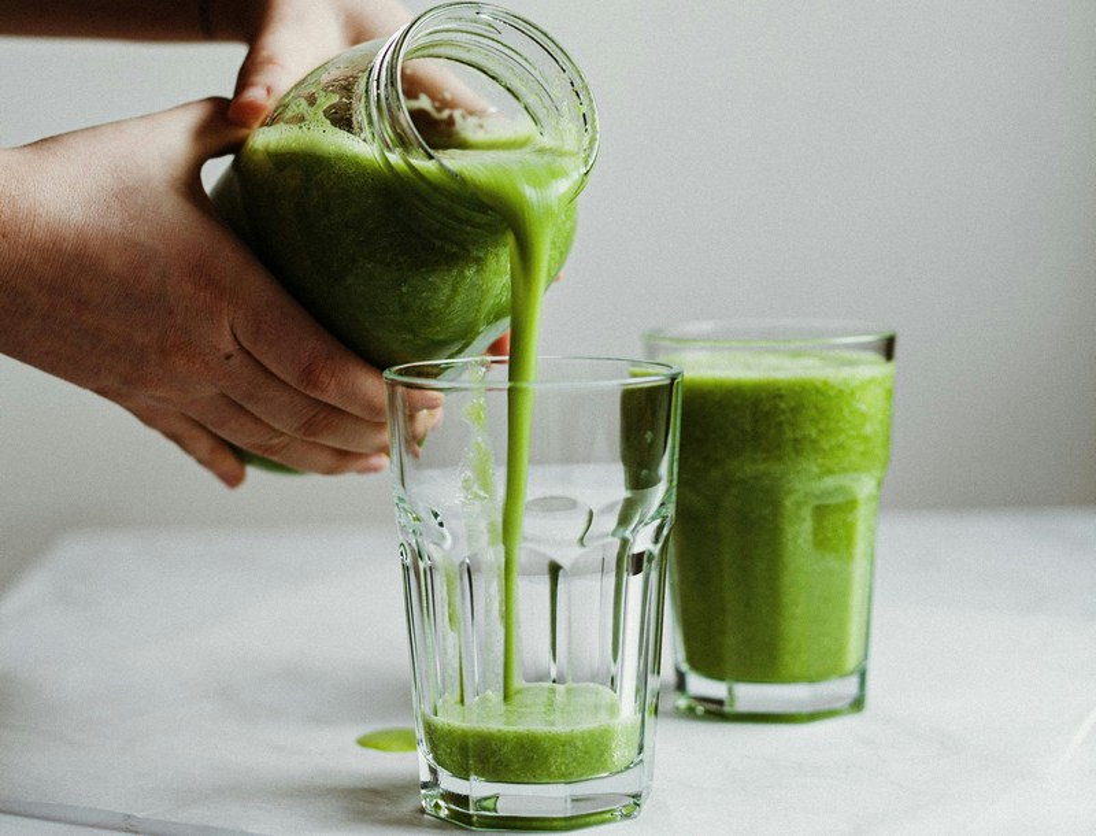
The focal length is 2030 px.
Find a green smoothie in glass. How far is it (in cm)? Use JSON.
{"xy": [776, 514], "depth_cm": 71.6}
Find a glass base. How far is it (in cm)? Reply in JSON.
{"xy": [534, 802], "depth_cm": 61.0}
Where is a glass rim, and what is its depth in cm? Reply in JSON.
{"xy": [600, 383], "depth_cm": 60.2}
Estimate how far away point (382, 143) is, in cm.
62.9
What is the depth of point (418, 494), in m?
0.623
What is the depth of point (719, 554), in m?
0.725
